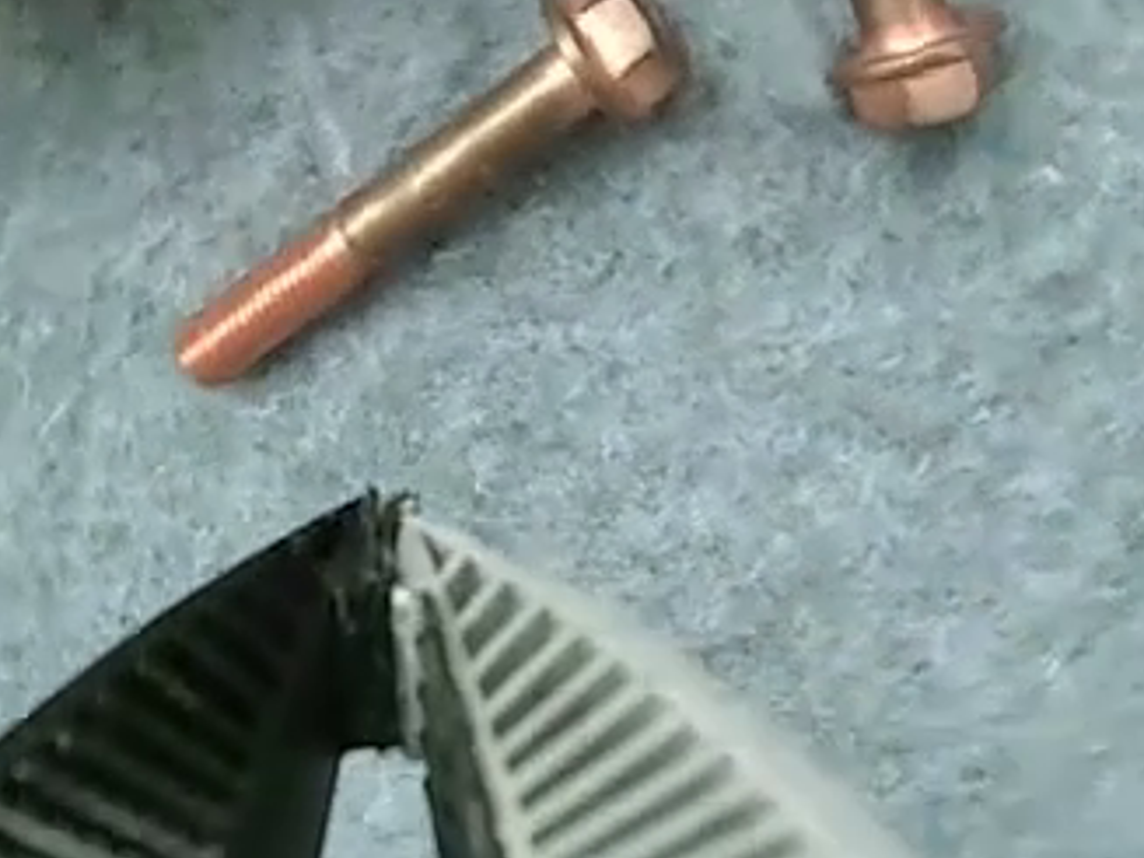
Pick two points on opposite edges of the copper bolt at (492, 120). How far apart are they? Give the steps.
Real size ≈ 6.7 cm
Edge pixels: (215, 297), (661, 13)
Apparent size = sqrt((661 - 215)^2 + (297 - 13)^2) = 529 px
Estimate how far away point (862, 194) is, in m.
0.190
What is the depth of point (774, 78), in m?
0.187
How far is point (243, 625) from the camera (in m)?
0.113
